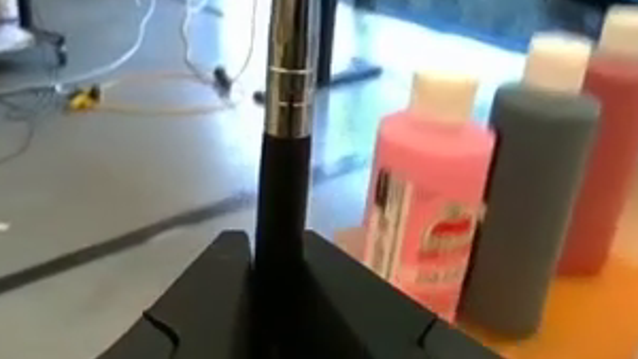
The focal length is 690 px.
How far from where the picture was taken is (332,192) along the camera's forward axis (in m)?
2.31

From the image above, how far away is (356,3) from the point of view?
442.0 cm

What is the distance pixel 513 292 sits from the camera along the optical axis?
39.7 centimetres

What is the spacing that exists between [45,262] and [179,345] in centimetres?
187.9

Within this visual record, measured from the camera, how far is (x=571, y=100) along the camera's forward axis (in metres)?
0.35

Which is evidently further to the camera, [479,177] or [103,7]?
[103,7]

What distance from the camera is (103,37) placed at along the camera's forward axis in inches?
139.58

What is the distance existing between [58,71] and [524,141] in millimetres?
3062

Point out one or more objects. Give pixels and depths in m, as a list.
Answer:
- thin dark brush [281, 71]: 0.089 m

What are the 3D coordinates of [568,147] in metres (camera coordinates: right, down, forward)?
(0.118, -0.016, 0.357)

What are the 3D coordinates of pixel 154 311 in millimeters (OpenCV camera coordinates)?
(-18, 14, 74)

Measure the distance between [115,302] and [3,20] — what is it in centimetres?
205.5

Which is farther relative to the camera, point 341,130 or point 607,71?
point 341,130

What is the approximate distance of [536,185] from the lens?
36.6cm

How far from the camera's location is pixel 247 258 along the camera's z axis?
0.09 m

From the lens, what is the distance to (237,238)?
10.2 cm

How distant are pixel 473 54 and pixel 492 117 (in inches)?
138.29

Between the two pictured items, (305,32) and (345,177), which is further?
(345,177)
